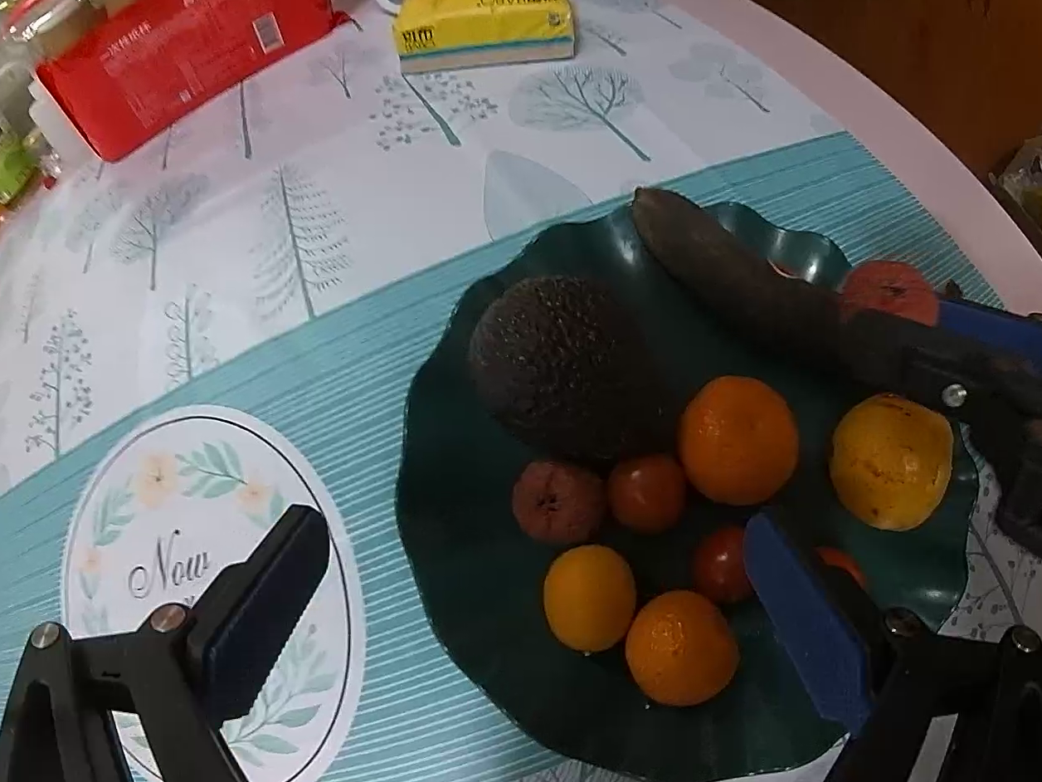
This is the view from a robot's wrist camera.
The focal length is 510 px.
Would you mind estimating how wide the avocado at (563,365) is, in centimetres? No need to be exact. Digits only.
6
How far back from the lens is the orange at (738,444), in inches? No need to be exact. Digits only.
6
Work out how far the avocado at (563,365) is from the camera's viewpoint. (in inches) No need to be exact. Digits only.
6
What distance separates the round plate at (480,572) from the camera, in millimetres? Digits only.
168
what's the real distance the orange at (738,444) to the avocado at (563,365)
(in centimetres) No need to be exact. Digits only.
6
